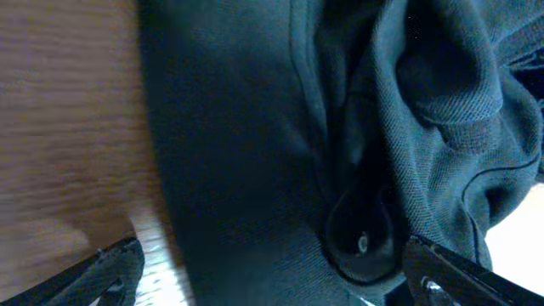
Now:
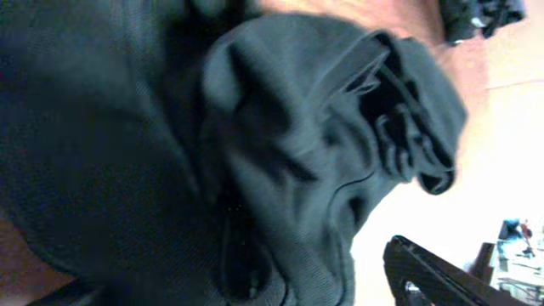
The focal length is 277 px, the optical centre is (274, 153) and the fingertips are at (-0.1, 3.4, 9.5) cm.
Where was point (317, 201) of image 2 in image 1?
[455, 178]
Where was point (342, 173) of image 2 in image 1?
[486, 158]
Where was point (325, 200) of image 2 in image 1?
[463, 180]
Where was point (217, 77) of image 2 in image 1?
[391, 23]
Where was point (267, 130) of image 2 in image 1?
[439, 86]
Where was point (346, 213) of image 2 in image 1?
[482, 202]
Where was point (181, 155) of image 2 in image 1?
[323, 109]
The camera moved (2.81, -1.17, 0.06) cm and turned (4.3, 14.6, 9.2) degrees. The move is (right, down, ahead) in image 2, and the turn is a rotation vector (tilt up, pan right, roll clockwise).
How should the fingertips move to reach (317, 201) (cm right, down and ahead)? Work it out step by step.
Match in image 1: (455, 178)
Lens distortion: small
With the camera's turn undone = (455, 178) rotated by (-4.3, -14.6, -9.2) degrees = (371, 174)
Disparity in x = 371 - 317 = 54 px
Pixels from centre = 371 - 274 = 97 px
Depth = (focal length × move right - pixels from centre × move ahead) / disparity = (277 × 2.81 - 97 × 0.06) / 54 = (778.37 - 5.82) / 54 = 772.55 / 54 = 14.3 cm
Right of the camera = (x - centre x) × depth / focal length = (317 - 274) × 14.3 / 277 = 2.2 cm
Down from the camera = (y - centre y) × depth / focal length = (201 - 153) × 14.3 / 277 = 2.5 cm
From the fingertips = (right, down, depth) - fingertips = (2.2, 2.5, 14.3) - (-0.1, 3.4, 9.5) = (2.3, -0.9, 4.8) cm
If I closed now, would that point be between the fingertips? no
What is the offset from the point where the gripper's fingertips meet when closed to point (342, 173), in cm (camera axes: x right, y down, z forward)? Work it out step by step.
Match in image 1: (486, 158)
Lens distortion: small
With the camera's turn undone = (486, 158) rotated by (-4.3, -14.6, -9.2) degrees = (391, 153)
Disparity in x = 391 - 342 = 49 px
Pixels from centre = 391 - 274 = 117 px
Depth = (focal length × move right - pixels from centre × move ahead) / disparity = (277 × 2.81 - 117 × 0.06) / 49 = (778.37 - 7.02) / 49 = 771.35 / 49 = 15.7 cm
Right of the camera = (x - centre x) × depth / focal length = (342 - 274) × 15.7 / 277 = 3.9 cm
Down from the camera = (y - centre y) × depth / focal length = (173 - 153) × 15.7 / 277 = 1.1 cm
From the fingertips = (right, down, depth) - fingertips = (3.9, 1.1, 15.7) - (-0.1, 3.4, 9.5) = (4.0, -2.3, 6.2) cm
If I closed now, would that point be between the fingertips? no
